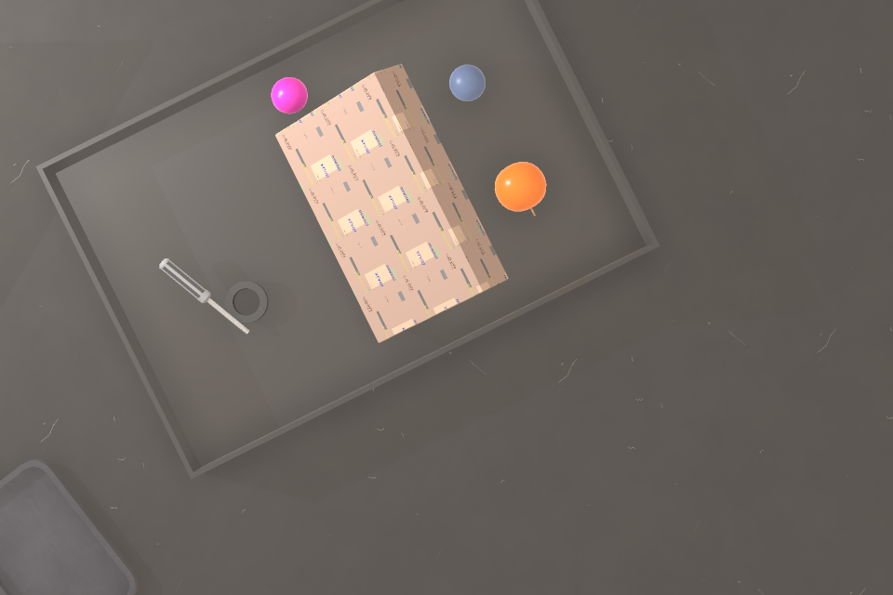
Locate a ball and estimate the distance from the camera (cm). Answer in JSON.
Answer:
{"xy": [467, 83], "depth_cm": 217.9}

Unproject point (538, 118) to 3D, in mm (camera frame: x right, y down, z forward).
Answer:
(109, -212, 2222)

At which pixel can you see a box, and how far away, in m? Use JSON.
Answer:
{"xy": [391, 203], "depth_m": 2.110}

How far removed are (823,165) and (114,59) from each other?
850 millimetres

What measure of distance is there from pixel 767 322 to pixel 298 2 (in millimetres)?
674

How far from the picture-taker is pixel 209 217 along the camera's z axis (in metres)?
2.221

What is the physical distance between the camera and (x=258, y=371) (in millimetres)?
2220

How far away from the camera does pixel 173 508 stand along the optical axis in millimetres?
2222

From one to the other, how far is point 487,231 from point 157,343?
1.355ft

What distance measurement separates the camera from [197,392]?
2220mm

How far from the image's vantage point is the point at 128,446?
2.222m

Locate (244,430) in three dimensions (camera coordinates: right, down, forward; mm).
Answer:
(-239, 158, 2220)

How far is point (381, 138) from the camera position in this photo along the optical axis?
2.091 m

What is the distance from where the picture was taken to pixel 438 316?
2.221m

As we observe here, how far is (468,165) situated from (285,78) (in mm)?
238

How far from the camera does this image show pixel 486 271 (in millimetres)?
2087
